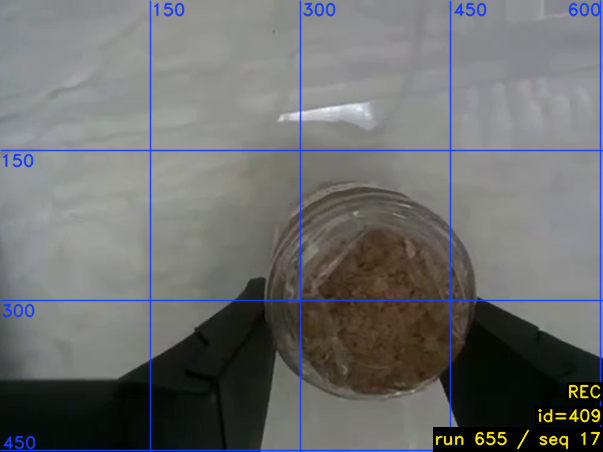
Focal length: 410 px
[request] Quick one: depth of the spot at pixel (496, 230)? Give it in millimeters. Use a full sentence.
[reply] From the viewpoint of this photo, the spot at pixel (496, 230) is 123 millimeters away.
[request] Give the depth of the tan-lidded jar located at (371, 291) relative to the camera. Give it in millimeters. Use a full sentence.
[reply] The range from the camera to the tan-lidded jar located at (371, 291) is 74 millimeters.
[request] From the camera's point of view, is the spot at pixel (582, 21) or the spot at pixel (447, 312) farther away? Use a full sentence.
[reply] Between the spot at pixel (447, 312) and the spot at pixel (582, 21), the one lying at greater depth is the spot at pixel (582, 21).
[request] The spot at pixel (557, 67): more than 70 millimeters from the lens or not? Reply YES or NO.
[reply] YES
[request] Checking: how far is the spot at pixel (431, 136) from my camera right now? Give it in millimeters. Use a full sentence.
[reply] The distance from the camera to the spot at pixel (431, 136) is 118 millimeters.
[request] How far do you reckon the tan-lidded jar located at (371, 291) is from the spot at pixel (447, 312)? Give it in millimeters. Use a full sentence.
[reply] The tan-lidded jar located at (371, 291) and the spot at pixel (447, 312) are 15 millimeters apart.
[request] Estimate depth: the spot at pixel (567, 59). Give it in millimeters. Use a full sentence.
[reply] Measured from the camera, the spot at pixel (567, 59) is 116 millimeters away.
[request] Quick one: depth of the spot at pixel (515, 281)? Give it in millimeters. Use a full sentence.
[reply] The spot at pixel (515, 281) sits 125 millimeters from the camera.
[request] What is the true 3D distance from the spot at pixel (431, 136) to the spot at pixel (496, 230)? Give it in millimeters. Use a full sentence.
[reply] The 3D distance between the spot at pixel (431, 136) and the spot at pixel (496, 230) comes to 36 millimeters.
